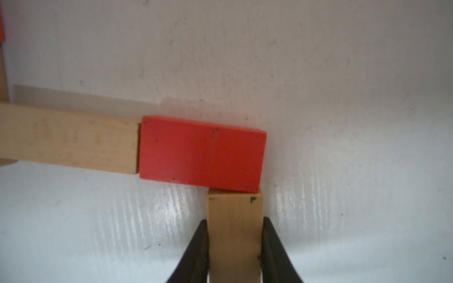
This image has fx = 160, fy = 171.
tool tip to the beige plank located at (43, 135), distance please approximately 107 mm
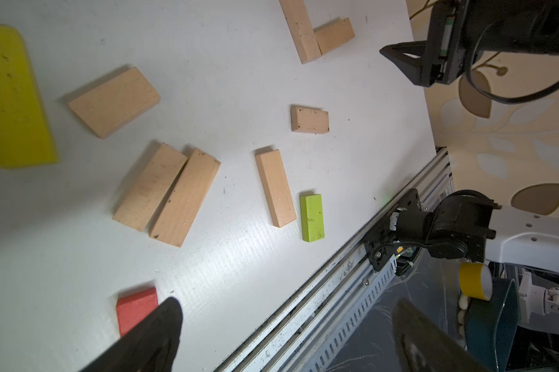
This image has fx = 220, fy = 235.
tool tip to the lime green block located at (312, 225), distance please approximately 203 mm
